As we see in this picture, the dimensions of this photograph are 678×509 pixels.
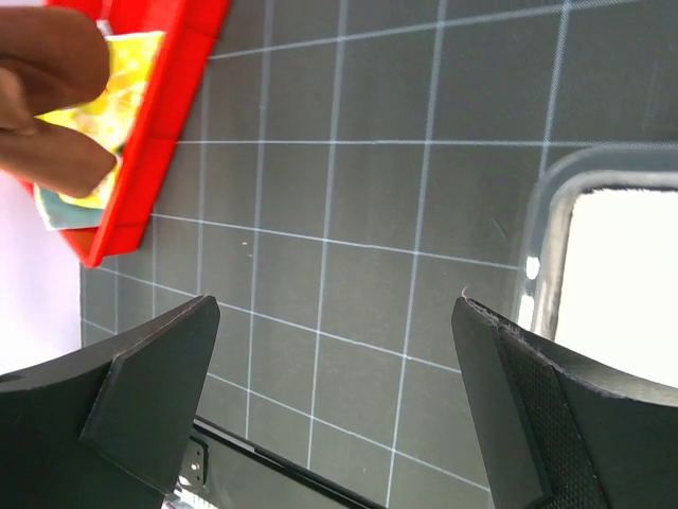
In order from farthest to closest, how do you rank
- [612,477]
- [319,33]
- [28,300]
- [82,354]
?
[28,300] > [319,33] > [82,354] > [612,477]

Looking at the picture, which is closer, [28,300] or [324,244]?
[324,244]

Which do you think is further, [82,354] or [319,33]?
[319,33]

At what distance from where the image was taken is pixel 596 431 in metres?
0.067

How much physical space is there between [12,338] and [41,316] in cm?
5.6

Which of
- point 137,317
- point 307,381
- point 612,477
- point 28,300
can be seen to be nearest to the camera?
point 612,477

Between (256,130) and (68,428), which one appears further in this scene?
(256,130)

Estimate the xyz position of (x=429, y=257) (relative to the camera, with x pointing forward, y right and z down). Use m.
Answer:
(0.408, 0.087, 0.003)

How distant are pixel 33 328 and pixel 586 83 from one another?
3.021 feet

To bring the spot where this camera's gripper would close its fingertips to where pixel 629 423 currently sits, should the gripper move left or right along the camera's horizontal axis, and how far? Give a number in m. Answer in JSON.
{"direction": "right", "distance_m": 0.045}

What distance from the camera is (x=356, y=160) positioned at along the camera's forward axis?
44.2cm

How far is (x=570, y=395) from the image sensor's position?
0.075 metres

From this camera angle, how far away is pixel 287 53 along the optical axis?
476 millimetres

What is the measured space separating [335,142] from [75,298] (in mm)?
667

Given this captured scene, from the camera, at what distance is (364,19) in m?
0.423

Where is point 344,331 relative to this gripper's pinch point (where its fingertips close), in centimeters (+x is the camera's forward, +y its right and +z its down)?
(31.9, 0.8, 6.9)

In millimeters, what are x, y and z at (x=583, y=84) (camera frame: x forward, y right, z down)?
(329, 194, -136)

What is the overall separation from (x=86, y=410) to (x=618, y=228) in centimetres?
33.3

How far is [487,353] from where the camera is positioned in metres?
0.117

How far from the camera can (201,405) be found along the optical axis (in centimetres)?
61.1

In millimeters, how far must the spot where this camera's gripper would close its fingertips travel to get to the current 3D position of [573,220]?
238

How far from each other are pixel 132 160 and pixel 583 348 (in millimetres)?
542

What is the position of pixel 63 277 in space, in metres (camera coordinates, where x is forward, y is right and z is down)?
(0.790, -0.534, 0.045)

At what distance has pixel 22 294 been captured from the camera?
739mm

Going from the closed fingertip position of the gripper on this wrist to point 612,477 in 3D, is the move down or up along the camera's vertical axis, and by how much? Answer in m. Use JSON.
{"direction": "down", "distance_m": 0.017}

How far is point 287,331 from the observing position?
512 mm

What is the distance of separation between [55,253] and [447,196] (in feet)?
2.442
